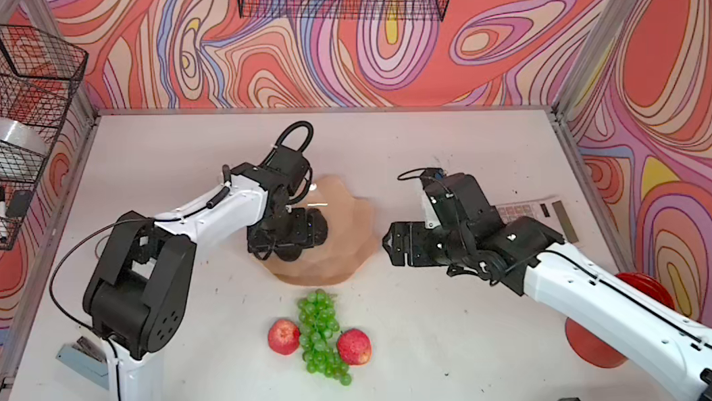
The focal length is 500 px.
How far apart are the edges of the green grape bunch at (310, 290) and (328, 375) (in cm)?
13.9
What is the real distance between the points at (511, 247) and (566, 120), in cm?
86.7
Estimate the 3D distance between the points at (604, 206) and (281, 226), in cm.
78.1
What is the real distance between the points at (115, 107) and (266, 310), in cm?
68.0
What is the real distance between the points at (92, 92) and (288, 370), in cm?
81.6
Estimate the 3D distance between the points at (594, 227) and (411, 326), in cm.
46.3
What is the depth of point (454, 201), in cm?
63.1
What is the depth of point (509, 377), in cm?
83.8
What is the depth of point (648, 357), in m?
0.463
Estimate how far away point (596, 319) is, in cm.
50.1
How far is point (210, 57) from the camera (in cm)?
116.1
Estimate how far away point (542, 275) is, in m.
0.538
